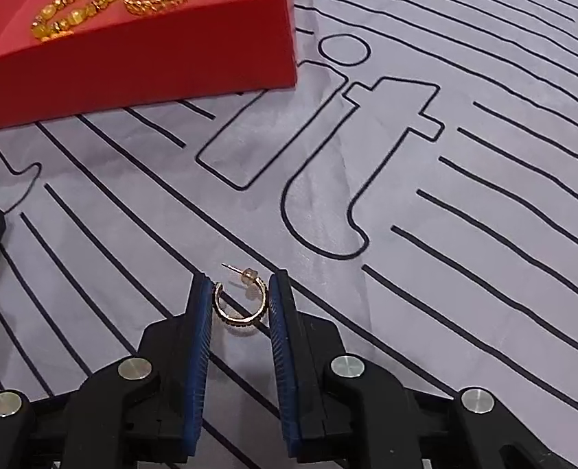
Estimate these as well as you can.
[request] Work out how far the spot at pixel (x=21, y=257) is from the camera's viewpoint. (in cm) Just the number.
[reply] 16.2
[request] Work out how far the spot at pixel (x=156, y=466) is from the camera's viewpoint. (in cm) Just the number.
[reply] 12.1
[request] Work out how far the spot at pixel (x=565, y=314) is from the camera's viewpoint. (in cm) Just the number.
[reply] 12.7
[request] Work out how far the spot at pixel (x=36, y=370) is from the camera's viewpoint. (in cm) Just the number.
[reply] 13.8
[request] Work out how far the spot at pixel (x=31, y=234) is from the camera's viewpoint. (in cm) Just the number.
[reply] 16.7
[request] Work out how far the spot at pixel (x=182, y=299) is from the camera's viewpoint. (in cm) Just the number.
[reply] 14.8
